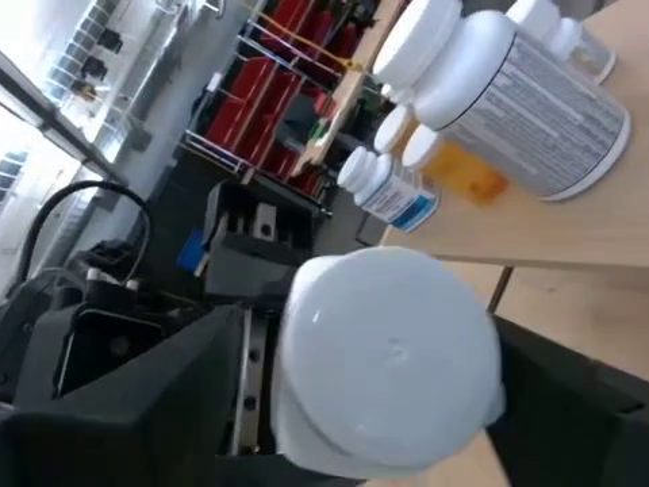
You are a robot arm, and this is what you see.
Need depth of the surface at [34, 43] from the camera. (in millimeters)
3136
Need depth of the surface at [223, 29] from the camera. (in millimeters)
4356
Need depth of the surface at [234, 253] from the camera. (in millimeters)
181
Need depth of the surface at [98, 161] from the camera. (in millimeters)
4068
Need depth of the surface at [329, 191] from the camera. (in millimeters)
4572
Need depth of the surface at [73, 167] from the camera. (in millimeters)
4032
